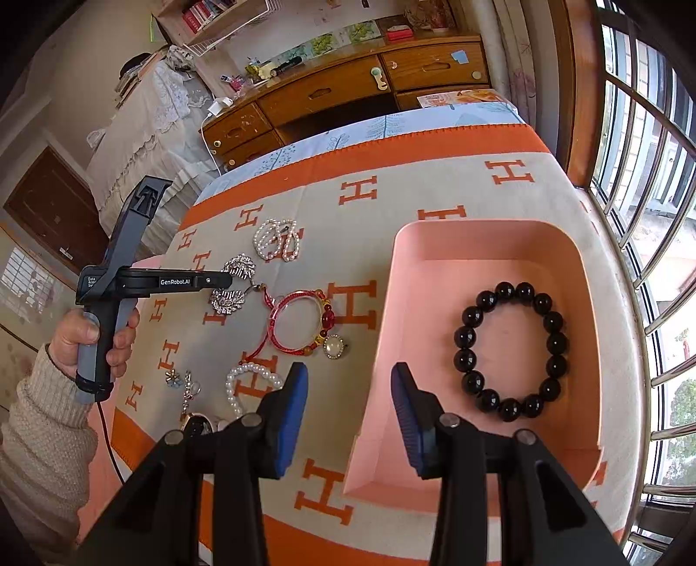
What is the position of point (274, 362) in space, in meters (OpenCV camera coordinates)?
(-0.065, 0.054, 0.223)

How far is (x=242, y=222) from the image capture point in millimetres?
362

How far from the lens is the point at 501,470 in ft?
0.201

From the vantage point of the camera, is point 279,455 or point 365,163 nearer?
point 279,455

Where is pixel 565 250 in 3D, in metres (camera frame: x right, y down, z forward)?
(0.143, -0.033, 0.131)

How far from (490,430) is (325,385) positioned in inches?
4.85

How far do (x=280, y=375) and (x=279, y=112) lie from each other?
1011 mm

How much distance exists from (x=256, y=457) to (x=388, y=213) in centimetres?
24.3

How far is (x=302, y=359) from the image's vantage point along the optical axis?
214 millimetres

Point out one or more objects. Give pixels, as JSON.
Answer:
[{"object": "black bead bracelet", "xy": [511, 351]}]

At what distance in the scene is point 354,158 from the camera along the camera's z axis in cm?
33.0

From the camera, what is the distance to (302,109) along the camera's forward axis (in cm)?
79.7

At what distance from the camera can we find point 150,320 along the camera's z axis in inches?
14.13

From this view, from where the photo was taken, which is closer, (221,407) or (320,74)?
(221,407)

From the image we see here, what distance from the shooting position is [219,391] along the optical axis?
0.231m

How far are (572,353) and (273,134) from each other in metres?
1.152

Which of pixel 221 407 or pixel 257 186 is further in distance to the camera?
pixel 257 186

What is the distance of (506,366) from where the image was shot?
14.9cm
